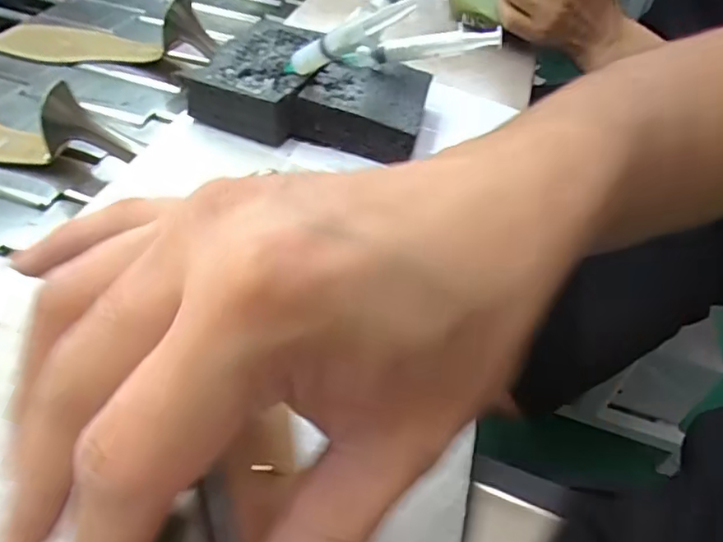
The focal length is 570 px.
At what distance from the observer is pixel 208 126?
414 millimetres

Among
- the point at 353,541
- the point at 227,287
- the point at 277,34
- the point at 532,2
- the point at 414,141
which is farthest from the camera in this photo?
the point at 532,2

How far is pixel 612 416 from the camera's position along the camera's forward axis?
1036mm

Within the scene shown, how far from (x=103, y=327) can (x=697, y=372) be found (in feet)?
3.305

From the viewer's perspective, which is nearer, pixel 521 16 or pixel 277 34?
pixel 277 34

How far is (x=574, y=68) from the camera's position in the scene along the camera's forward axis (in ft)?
1.886

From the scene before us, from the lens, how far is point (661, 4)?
0.745m

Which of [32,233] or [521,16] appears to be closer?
[32,233]

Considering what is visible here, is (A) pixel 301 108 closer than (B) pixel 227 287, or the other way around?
(B) pixel 227 287

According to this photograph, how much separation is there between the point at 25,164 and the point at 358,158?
10.30 inches

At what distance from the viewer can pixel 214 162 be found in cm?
40.0

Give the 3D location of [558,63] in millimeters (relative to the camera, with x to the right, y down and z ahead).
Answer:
(196, -206, 567)

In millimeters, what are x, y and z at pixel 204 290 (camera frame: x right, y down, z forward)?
(-30, 4, 108)

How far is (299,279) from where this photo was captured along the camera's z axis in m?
0.107

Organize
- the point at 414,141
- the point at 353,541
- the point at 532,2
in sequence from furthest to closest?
1. the point at 532,2
2. the point at 414,141
3. the point at 353,541

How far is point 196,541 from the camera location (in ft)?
0.461

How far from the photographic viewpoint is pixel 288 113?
1.297ft

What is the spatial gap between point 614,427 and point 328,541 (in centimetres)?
105.1

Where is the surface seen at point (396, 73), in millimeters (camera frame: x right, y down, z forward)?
(27, -153, 442)

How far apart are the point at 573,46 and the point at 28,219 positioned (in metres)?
0.509

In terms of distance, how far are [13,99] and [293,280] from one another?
54.3cm

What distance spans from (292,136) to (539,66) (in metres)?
0.283

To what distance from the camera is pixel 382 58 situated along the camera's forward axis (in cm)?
43.8
